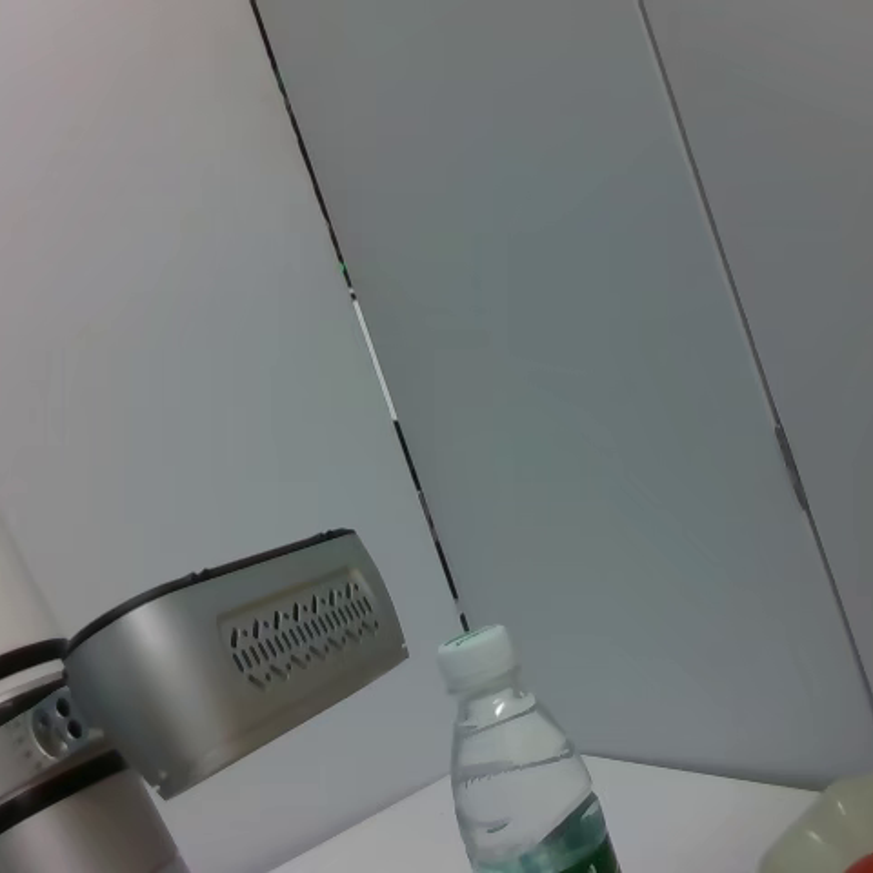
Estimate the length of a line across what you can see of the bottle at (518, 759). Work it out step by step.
True span ≈ 5.2 cm
Opposite edges: (451, 780), (570, 743)
Apparent span = √((570 − 451)² + (780 − 743)²) = 125 px
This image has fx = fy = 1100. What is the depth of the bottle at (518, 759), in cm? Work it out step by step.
Distance = focal length × true span / apparent span = 1100 × 5.2 / 125 = 45.8 cm
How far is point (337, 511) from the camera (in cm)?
89.3
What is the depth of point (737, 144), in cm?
55.4
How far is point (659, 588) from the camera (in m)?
0.711
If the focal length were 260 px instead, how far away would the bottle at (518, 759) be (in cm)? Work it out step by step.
Distance = focal length × true span / apparent span = 260 × 5.2 / 125 = 10.8 cm
